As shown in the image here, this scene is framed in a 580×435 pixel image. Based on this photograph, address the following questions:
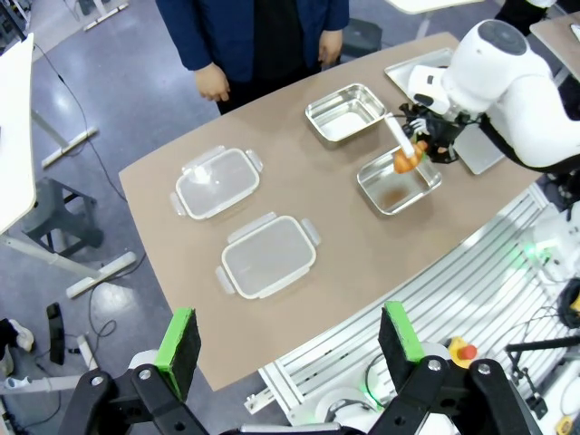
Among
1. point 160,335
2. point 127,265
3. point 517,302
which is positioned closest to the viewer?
point 517,302

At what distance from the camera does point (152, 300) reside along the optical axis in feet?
5.102

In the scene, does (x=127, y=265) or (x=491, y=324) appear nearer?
(x=491, y=324)

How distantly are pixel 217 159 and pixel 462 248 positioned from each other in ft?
2.321

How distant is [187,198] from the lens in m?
0.753

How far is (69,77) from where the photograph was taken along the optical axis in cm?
211.8

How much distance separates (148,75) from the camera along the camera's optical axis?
205.0 cm

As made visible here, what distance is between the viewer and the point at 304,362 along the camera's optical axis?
2.492 feet

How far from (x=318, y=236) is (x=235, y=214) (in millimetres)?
195

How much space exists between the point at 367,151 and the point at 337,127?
102 mm

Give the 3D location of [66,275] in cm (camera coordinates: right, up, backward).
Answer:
(-131.0, -30.9, -160.6)

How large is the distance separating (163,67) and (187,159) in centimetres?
171.8

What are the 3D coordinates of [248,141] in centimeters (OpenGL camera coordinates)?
(-10.3, 20.2, -80.6)

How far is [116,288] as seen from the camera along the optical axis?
1.579 m

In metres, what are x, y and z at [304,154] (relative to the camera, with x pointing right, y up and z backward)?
(0.037, 0.166, -0.791)

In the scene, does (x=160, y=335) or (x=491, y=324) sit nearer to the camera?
(x=491, y=324)

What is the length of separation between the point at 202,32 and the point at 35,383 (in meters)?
1.304

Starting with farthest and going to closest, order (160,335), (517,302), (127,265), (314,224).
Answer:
(127,265), (160,335), (517,302), (314,224)

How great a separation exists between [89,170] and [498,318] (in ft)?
7.311

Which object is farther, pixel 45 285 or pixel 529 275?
pixel 45 285

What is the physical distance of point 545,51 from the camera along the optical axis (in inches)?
82.37

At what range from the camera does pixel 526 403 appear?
2.134 feet

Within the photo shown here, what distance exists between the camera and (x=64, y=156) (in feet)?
6.135
